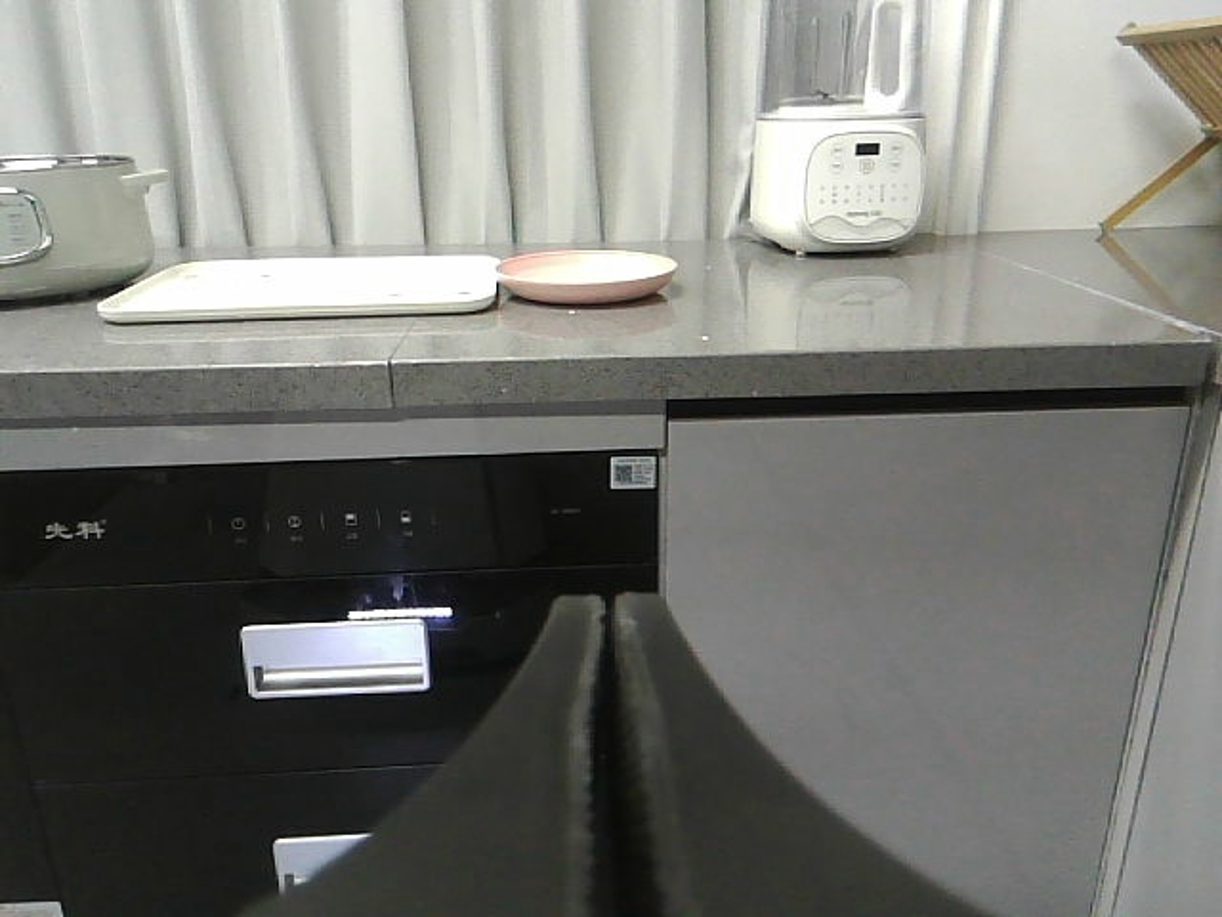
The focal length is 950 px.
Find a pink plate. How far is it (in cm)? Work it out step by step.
Position in the image: (613, 285)
Endpoints: (499, 277), (671, 277)
Span in the image = 671 - 499 = 172 px
Real span ≈ 17.7 cm
Distance = focal length · real span / span in the image = 950 · 17.7 / 172 = 97.8 cm
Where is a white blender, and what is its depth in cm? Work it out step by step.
Position in the image: (837, 170)
Endpoints: (757, 125), (923, 127)
Span in the image = √((923 - 757)² + (127 - 125)²) = 166 px
Real span ≈ 20.5 cm
Distance = focal length · real span / span in the image = 950 · 20.5 / 166 = 117.3 cm
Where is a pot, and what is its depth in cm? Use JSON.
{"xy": [73, 218], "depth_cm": 97.0}
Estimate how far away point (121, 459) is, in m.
0.797
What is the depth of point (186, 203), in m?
1.360
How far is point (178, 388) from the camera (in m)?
0.765
